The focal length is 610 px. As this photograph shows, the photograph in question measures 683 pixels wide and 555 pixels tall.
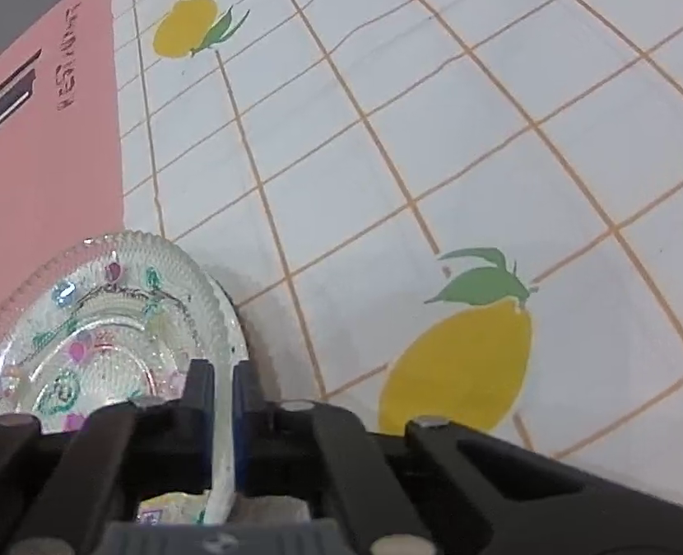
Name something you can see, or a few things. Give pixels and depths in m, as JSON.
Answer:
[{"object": "lemon-print tablecloth", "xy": [521, 69], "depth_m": 0.207}]

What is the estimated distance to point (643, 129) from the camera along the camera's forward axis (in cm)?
17.4

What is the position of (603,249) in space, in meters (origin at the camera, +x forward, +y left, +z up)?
(0.164, -0.075, 0.006)

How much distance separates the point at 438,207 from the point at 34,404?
157mm

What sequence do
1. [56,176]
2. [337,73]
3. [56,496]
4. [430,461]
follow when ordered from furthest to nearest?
[56,176], [337,73], [430,461], [56,496]

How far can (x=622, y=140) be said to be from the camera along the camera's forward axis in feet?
0.576

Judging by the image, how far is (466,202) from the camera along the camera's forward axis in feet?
0.635

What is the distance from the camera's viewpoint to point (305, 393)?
0.188m

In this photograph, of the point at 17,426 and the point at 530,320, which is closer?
the point at 17,426

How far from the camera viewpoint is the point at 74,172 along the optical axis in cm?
32.0

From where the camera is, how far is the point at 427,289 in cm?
18.6

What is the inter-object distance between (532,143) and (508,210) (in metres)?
0.026

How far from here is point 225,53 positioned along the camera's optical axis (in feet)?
0.988

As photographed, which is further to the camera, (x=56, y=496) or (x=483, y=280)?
(x=483, y=280)

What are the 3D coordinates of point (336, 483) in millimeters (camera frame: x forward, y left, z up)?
(75, 0, -26)

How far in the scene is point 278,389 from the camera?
193mm

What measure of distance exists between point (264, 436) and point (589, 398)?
0.301 ft

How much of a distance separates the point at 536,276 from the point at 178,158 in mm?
178
